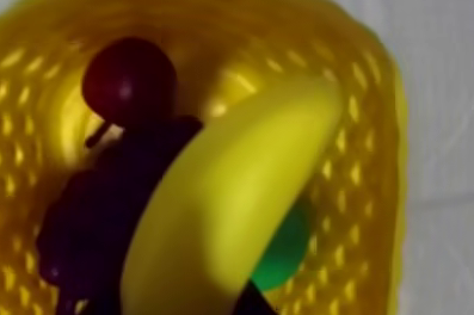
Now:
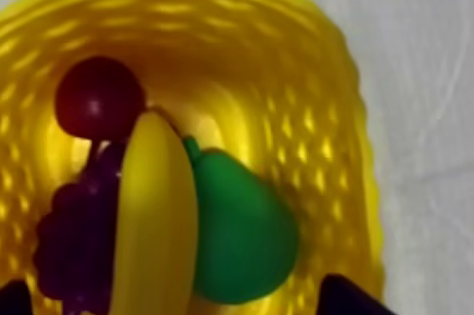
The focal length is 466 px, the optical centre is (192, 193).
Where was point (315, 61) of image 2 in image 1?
[362, 86]
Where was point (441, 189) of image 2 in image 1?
[441, 214]
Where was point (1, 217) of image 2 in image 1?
[9, 195]
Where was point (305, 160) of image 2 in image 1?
[328, 178]
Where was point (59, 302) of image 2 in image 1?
[55, 287]
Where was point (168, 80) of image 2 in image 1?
[198, 70]
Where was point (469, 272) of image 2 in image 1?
[453, 297]
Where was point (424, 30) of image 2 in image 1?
[452, 58]
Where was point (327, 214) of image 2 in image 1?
[342, 235]
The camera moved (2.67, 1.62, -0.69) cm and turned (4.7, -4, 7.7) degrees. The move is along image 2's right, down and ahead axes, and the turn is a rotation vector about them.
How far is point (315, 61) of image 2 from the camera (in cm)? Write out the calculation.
Match in image 1: (362, 86)
Lens distortion: too large to triangulate
Depth by eye ≈ 19.1 cm
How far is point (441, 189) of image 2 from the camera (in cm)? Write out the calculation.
Match in image 1: (441, 214)
Lens distortion: too large to triangulate
Depth by eye ≈ 28.3 cm
